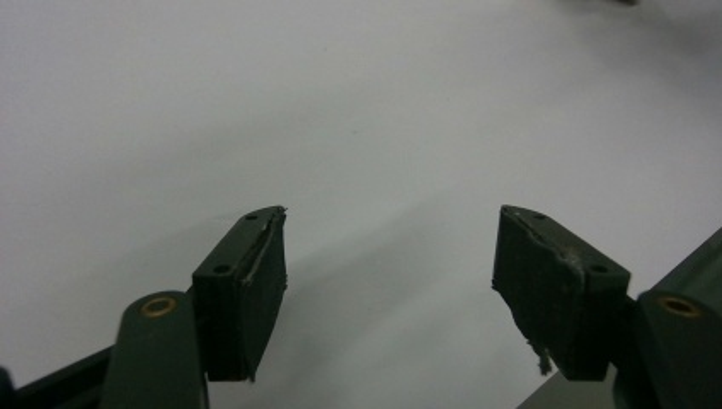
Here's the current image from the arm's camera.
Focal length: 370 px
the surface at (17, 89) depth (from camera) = 14 cm
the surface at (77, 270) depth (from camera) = 12 cm
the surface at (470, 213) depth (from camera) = 16 cm
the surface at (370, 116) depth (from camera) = 17 cm
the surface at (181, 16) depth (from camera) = 17 cm
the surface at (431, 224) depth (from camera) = 15 cm
